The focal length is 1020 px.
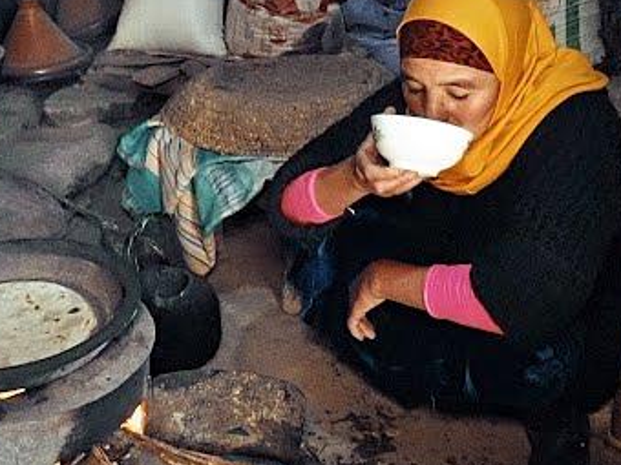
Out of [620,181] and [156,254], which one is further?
[156,254]

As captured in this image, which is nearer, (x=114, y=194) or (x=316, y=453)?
(x=316, y=453)

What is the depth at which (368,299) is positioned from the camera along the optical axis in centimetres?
309

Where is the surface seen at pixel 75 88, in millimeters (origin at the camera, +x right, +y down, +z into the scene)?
(-1152, -708, 4924)

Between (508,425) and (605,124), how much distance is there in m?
1.10

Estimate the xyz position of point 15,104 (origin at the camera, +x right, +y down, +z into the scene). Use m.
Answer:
(-1.46, -0.63, 4.94)

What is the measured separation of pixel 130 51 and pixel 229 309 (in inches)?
66.7

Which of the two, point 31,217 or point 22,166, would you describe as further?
point 22,166

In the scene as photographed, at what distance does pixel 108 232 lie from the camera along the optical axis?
13.9ft

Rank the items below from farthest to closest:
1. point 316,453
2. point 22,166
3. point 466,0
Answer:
point 22,166 → point 316,453 → point 466,0

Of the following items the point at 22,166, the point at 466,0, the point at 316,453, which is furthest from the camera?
the point at 22,166

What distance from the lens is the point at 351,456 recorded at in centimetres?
335

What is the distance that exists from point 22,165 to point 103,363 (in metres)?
2.25

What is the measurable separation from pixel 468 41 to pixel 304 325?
65.5 inches

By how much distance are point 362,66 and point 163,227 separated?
1.08 meters

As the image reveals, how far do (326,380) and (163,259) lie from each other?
73 centimetres

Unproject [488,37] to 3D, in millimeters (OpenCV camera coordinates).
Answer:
(460, -506, 2661)

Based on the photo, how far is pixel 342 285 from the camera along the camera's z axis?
3441 mm

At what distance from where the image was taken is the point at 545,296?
2.83 m

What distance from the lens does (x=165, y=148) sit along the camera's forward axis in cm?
424

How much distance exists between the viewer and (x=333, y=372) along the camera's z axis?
148 inches

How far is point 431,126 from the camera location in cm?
245

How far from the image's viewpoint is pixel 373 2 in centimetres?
472
